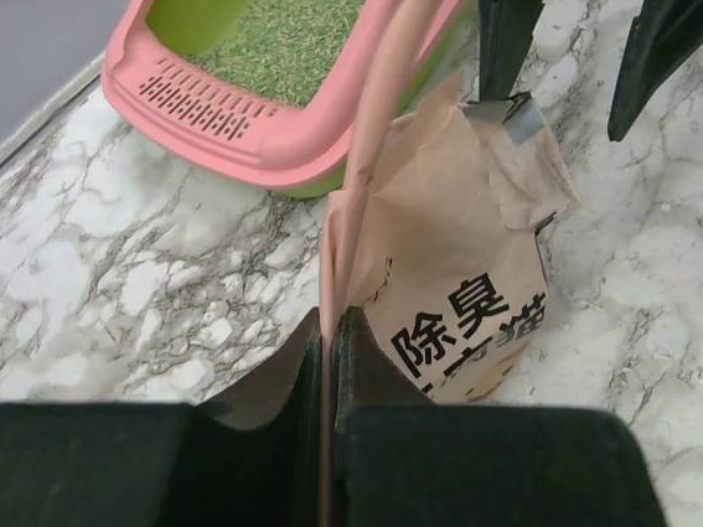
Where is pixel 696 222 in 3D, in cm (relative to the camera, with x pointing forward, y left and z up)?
(36.6, -26.5, 3.1)

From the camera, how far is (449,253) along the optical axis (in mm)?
184

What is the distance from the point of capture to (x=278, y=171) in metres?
0.37

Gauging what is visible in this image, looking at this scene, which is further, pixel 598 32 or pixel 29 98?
pixel 29 98

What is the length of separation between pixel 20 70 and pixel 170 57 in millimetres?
238

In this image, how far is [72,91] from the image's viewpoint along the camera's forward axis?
58.2 centimetres

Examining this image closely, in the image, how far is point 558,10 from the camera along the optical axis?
45.5 centimetres

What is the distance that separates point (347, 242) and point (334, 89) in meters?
0.25

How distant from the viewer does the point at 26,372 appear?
0.46m

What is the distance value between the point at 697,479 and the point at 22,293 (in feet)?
1.97

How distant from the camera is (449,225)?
0.18 meters

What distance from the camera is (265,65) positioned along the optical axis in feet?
1.62

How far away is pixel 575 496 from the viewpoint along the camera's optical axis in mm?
29

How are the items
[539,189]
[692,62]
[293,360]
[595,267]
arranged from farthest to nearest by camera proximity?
[692,62], [595,267], [539,189], [293,360]

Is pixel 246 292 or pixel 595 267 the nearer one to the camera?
pixel 595 267

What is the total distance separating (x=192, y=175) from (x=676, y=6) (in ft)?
1.38

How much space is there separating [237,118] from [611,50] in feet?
1.11

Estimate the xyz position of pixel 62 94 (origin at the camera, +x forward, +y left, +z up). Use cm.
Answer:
(58.1, 34.7, 20.3)

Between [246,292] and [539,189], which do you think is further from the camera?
[246,292]

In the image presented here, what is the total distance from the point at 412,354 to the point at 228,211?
12.83 inches

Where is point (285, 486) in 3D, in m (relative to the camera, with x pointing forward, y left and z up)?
(0.055, 0.007, -0.025)

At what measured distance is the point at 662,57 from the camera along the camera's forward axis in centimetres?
19.5

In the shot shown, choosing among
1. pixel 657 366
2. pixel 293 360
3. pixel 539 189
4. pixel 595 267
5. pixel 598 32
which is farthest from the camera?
pixel 598 32
